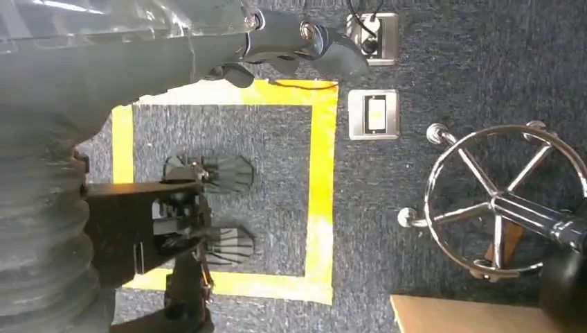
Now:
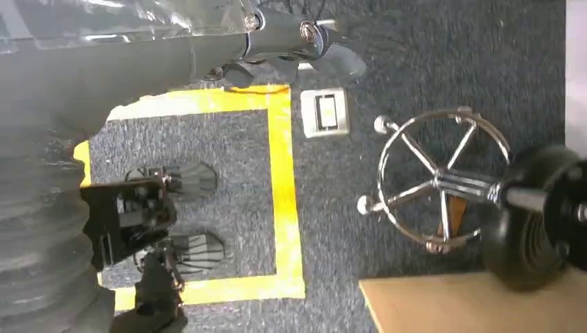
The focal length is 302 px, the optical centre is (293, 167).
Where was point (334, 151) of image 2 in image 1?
[379, 157]
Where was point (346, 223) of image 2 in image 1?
[384, 233]
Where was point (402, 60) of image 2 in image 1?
[467, 63]
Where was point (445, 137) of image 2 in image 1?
[508, 153]
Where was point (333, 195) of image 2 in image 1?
[373, 203]
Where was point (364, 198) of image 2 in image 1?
[406, 210]
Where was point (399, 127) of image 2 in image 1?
[456, 141]
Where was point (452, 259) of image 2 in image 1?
[499, 288]
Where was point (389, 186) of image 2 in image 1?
[436, 200]
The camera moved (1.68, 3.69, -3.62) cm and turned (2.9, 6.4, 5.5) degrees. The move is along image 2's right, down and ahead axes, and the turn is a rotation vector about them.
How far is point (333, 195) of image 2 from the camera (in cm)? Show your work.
In image 1: (373, 203)
Lens distortion: small
Without the rotation = (373, 203) rotated by (-2.9, -6.4, -5.5) degrees = (342, 211)
Disparity in y = 211 - 195 = 16 px
Pixels from centre = 211 - 167 = 44 px
Depth = (focal length · move down - pixels from centre · move ahead) / disparity = (302 · 3.69 - 44 · (-3.62)) / 16 = (1114.38 - (-159.28)) / 16 = 1273.66 / 16 = 79.6 cm
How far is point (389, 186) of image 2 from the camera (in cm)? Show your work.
In image 1: (436, 200)
Lens distortion: small
Without the rotation = (436, 200) rotated by (-2.9, -6.4, -5.5) degrees = (400, 202)
Disparity in y = 202 - 186 = 16 px
Pixels from centre = 202 - 167 = 35 px
Depth = (focal length · move down - pixels from centre · move ahead) / disparity = (302 · 3.69 - 35 · (-3.62)) / 16 = (1114.38 - (-126.7)) / 16 = 1241.08 / 16 = 77.6 cm
